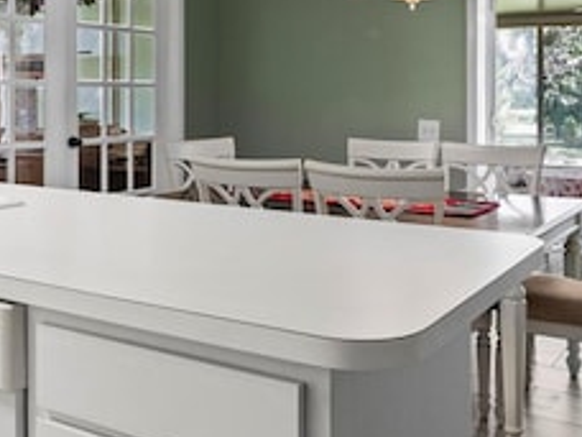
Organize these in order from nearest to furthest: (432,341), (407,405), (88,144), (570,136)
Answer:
(432,341) → (407,405) → (88,144) → (570,136)

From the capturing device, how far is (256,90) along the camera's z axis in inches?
223

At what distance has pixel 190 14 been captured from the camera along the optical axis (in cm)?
537

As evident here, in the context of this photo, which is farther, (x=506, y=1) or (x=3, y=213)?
(x=506, y=1)

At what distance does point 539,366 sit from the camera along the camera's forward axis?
3943 millimetres

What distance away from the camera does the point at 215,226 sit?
74.0 inches

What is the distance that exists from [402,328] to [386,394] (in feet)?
0.67

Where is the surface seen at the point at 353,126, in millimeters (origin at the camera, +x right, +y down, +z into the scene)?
(379, -582, 5375)

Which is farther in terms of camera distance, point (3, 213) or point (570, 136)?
point (570, 136)

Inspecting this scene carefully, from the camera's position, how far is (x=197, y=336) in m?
1.12

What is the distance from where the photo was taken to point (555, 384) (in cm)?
366

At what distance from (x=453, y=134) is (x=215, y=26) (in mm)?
1791

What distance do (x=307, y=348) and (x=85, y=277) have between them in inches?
17.1

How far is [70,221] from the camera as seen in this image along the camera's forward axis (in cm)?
192

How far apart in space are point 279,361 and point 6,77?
123 inches

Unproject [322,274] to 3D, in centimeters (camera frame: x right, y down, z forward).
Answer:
(5, 9, 138)

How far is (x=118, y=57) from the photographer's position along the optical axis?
4799 mm

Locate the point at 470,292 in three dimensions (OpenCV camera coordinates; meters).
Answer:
(0.26, 0.11, 1.30)

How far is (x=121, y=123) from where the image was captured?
4857 mm

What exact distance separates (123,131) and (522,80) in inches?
162

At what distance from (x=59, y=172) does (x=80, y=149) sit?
9.9 inches

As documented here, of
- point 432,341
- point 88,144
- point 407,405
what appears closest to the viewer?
point 432,341

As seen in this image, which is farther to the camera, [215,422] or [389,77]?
[389,77]
